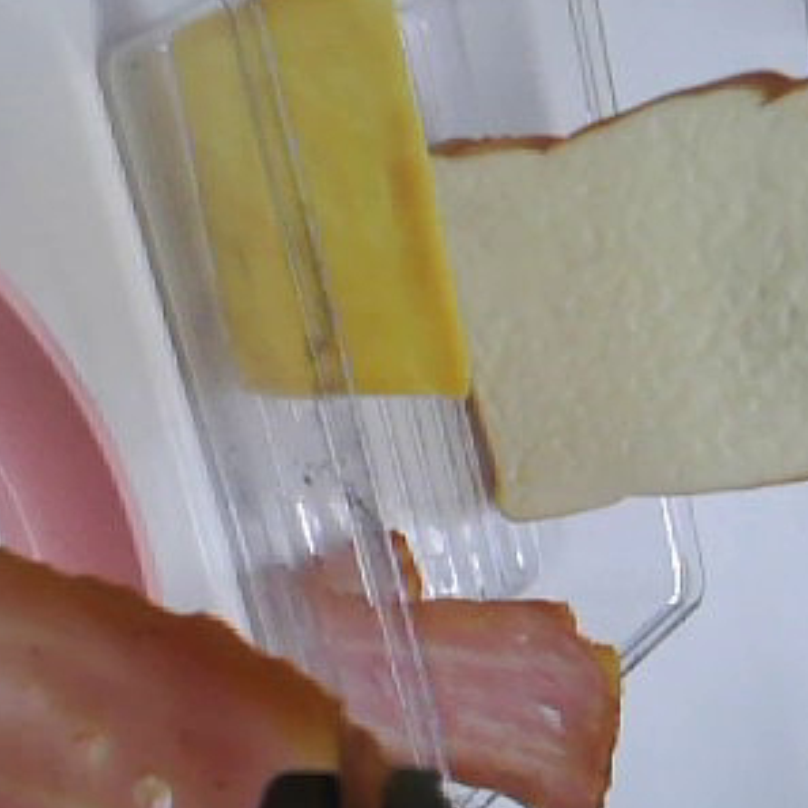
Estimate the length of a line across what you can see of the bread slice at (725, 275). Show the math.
Physical size ~ 9.9 cm
Endpoints: (692, 91), (762, 482)
Apparent size = sqrt((762 - 692)**2 + (482 - 91)**2) = 397 px
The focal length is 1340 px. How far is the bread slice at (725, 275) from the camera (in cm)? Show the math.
Depth = focal length * physical size / apparent size = 1340 * 9.9 / 397 = 33.4 cm
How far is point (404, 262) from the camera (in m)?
0.246
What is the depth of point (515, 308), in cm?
36.1
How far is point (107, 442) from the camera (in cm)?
24.3
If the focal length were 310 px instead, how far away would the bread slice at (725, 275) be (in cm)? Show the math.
Depth = focal length * physical size / apparent size = 310 * 9.9 / 397 = 7.7 cm
